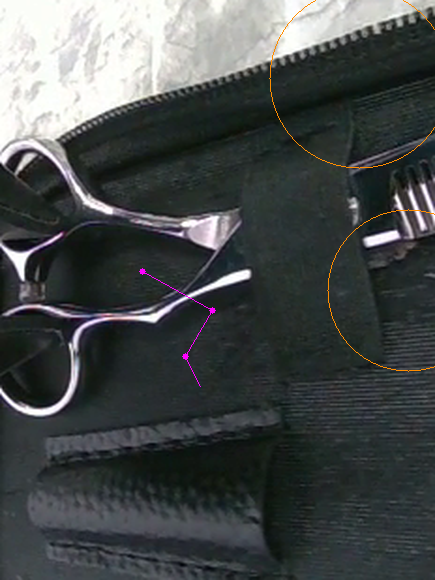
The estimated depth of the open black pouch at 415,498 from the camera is 10.8cm.
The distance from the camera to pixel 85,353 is 14.1cm.
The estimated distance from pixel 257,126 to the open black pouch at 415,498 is 6.5cm.
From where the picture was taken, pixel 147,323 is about 13.7cm away.
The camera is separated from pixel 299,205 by 11.4cm.
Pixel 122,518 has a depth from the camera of 12.9cm.
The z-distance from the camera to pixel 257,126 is 12.8cm.
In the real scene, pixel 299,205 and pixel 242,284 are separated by 1.8cm, point to point.
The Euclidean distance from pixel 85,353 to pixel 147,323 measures 1.5cm.
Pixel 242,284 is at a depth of 12.5cm.
